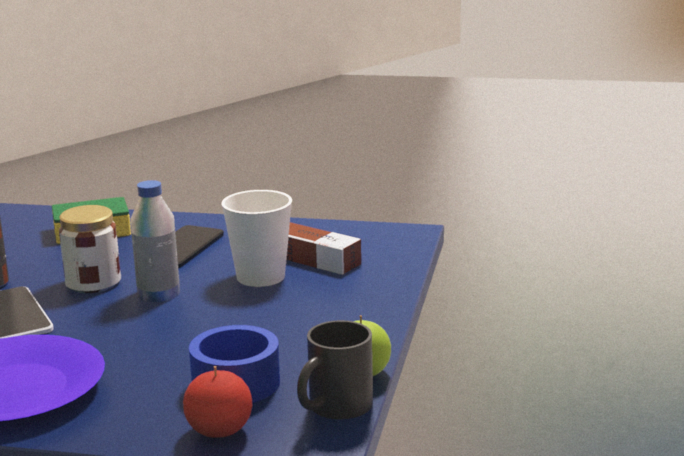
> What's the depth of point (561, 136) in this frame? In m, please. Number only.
4.67
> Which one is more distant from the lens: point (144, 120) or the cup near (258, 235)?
point (144, 120)
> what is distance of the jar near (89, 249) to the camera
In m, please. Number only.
1.46
